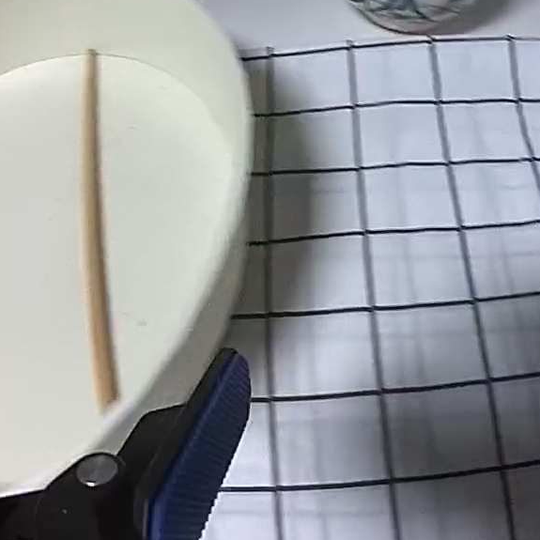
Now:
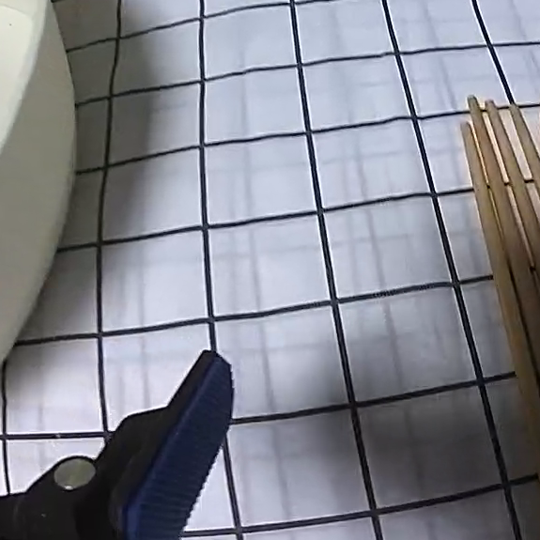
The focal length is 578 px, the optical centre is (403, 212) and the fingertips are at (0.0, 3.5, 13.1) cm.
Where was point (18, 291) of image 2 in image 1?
[204, 355]
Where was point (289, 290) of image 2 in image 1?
[448, 370]
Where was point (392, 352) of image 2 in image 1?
[533, 424]
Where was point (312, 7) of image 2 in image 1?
[456, 107]
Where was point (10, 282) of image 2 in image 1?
[201, 348]
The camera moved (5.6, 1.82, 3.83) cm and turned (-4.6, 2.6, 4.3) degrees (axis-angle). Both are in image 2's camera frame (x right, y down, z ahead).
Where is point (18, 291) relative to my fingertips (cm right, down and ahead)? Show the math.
In image 1: (204, 355)
Lens distortion: too large to triangulate
Depth by eye ≈ 17.2 cm
Right of the camera ≈ -13.8 cm
Down from the camera ≈ 2.8 cm
Offset = (right, down, depth) - fingertips = (-13.8, 2.8, 17.2) - (0.0, 3.5, 13.1) = (-13.8, -0.7, 4.1) cm
Is that point where the fingertips would close? no
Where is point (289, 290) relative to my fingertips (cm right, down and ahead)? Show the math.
In image 1: (448, 370)
Lens distortion: small
With the camera's turn undone = (448, 370) rotated by (4.6, -2.6, -4.3) degrees = (431, 318)
Disparity in x = 431 - 289 = 142 px
Pixels from centre = 431 - 403 = 28 px
Depth = (focal length * move right - pixels from centre * move ahead) / disparity = (578 * 5.6 - 28 * 3.83) / 142 = (3236.8 - 107.24) / 142 = 3129.56 / 142 = 22.0 cm
Right of the camera = (x - centre x) * depth / focal length = (289 - 403) * 22.0 / 578 = -4.3 cm
Down from the camera = (y - centre y) * depth / focal length = (290 - 212) * 22.0 / 578 = 3.0 cm
Offset = (right, down, depth) - fingertips = (-4.3, 3.0, 22.0) - (0.0, 3.5, 13.1) = (-4.3, -0.5, 8.9) cm
Is that point where the fingertips would close? no
